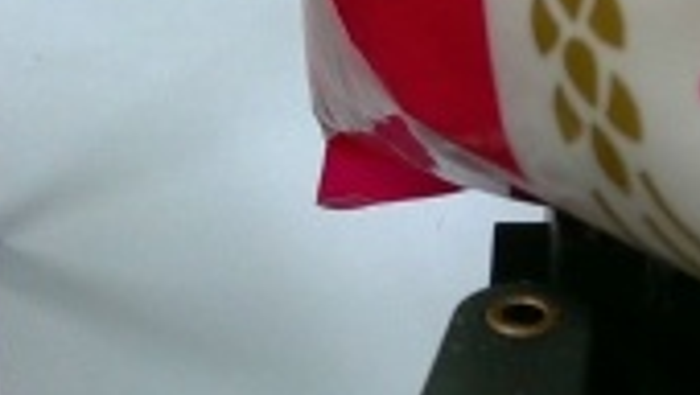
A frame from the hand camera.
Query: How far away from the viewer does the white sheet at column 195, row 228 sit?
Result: 10.4 inches
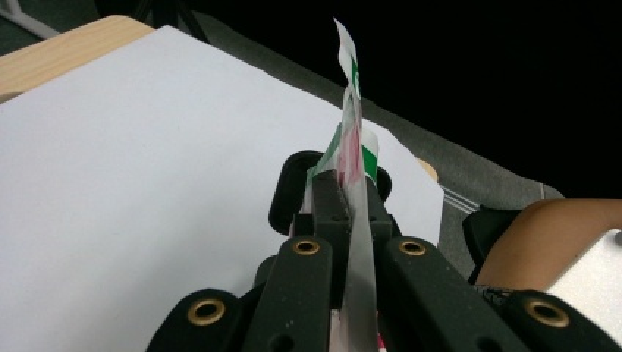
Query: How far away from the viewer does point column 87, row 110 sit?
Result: 14.5 inches
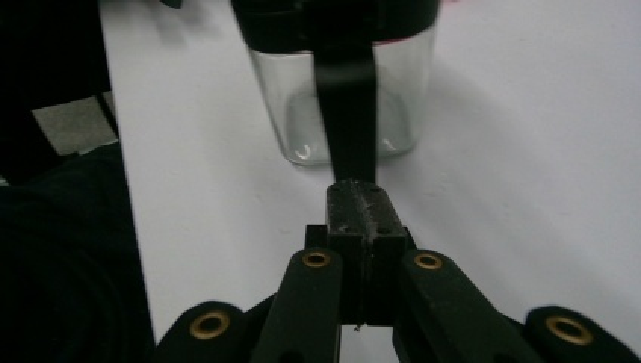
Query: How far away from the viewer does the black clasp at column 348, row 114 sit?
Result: 4.3 inches
